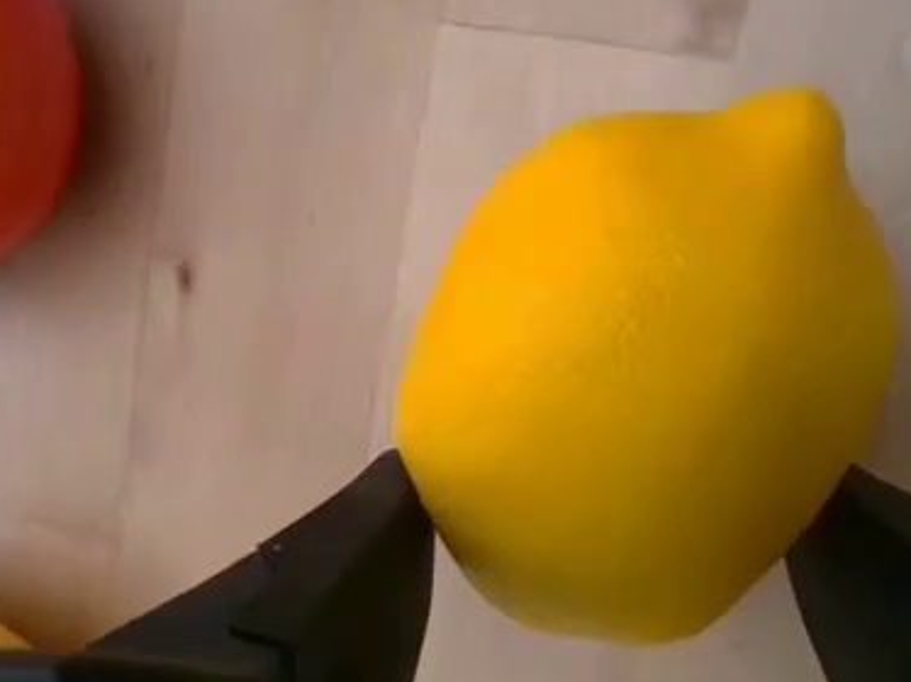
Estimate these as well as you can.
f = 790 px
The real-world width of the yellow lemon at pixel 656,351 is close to 54 mm.
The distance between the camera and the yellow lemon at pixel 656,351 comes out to 74 mm.
